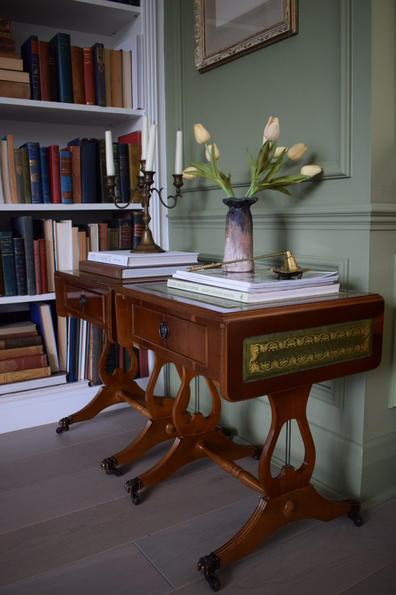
**What's the camera's distance to the red book at (44, 71), in centimeters? Don't use digits.**
two hundred eleven centimetres

**What's the camera's distance to the brass candelabra, in centimeters? Don't use digits.**
one hundred ninety-four centimetres

**What's the camera's distance to the blue book at (27, 235), in centimeters? Don't use digits.**
two hundred thirteen centimetres

**What's the camera's distance to the rustic glazed vase, in centimeters? Don't use digits.**
one hundred sixty-five centimetres

**What's the camera's distance to the white book at (252, 295), in centimeters? Don't use digits.**
one hundred forty-six centimetres

**What's the camera's distance to the spot at pixel (387, 93), in centimeters? Don't use digits.**
one hundred sixty-two centimetres

